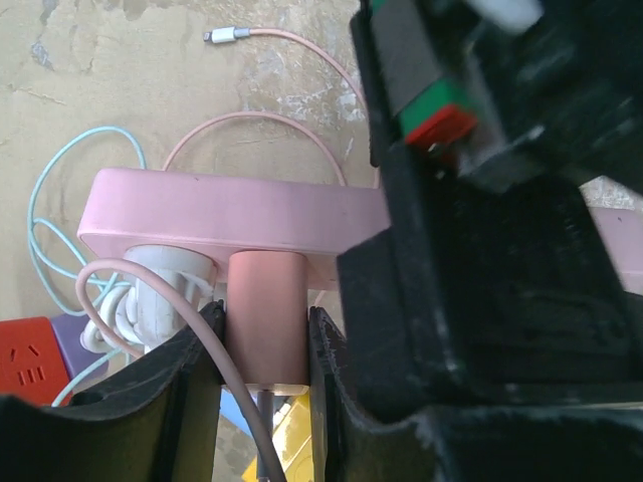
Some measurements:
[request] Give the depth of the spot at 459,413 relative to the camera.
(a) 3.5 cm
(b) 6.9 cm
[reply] (a)
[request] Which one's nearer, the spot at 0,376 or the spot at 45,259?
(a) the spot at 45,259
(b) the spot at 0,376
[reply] (b)
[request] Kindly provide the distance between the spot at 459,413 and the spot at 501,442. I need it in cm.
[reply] 0.3 cm.
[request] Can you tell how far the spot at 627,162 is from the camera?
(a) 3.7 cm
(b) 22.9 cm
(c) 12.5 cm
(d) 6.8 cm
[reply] (d)
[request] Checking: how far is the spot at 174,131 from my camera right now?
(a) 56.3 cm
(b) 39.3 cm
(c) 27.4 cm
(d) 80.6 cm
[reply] (c)
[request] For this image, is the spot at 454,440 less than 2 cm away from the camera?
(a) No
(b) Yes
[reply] (a)
